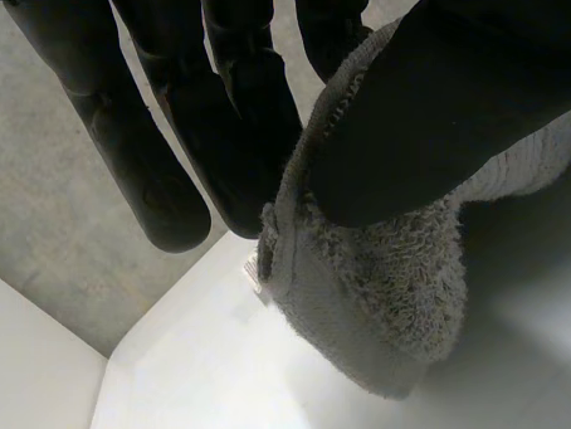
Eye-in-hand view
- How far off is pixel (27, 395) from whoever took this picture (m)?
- 0.471 meters.
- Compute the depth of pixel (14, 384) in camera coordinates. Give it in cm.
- 47.1 centimeters.
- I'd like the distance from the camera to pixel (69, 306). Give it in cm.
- 65.1 centimeters.
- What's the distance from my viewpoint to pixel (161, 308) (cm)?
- 62.2 centimeters.
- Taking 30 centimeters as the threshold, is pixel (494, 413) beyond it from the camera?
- No.
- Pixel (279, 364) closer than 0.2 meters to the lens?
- No.
